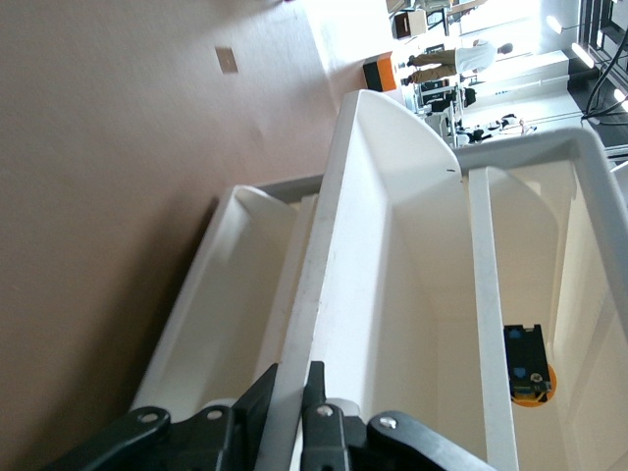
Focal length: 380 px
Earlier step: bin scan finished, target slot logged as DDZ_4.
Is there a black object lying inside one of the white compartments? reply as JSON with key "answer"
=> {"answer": "yes"}
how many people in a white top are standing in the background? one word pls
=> One
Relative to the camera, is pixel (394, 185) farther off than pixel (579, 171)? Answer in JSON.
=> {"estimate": true}
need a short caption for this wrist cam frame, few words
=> Gripper over white bins
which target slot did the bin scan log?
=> The bin scan logged the target slot as DDZ_4.
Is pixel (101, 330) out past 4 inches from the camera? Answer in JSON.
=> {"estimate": true}
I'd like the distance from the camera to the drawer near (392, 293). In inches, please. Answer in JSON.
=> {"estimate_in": 10.8}
